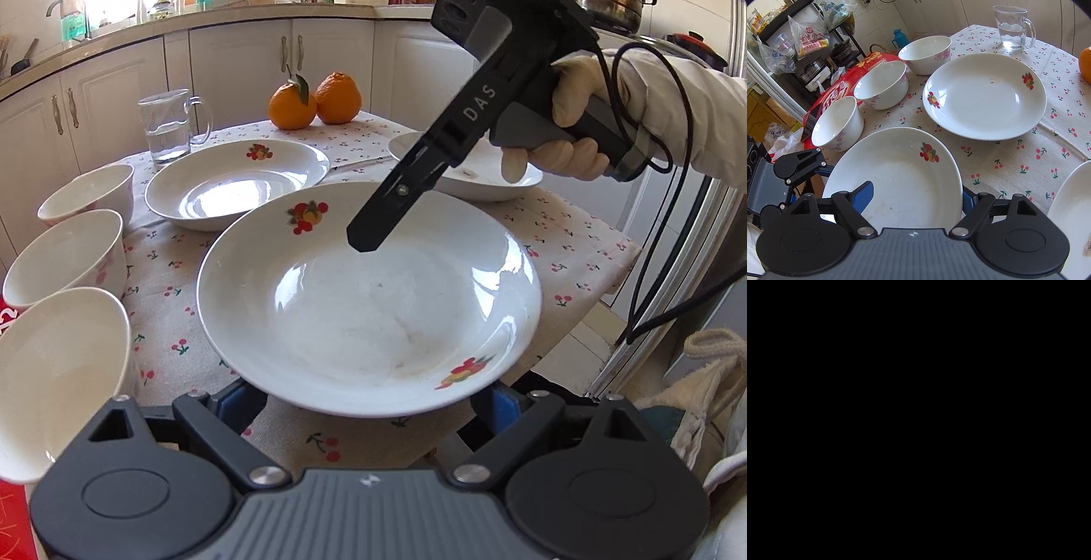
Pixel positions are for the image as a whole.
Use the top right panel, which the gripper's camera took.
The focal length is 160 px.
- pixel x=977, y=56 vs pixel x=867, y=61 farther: pixel x=867, y=61
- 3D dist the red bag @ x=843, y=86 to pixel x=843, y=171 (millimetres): 441
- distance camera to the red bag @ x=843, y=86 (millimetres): 508
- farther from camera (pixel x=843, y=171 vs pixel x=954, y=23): pixel x=954, y=23
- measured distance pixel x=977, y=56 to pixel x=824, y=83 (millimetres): 1175
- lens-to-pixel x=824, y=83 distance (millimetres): 1022
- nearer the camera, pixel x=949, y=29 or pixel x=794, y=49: pixel x=794, y=49
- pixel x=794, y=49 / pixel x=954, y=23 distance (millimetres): 1295
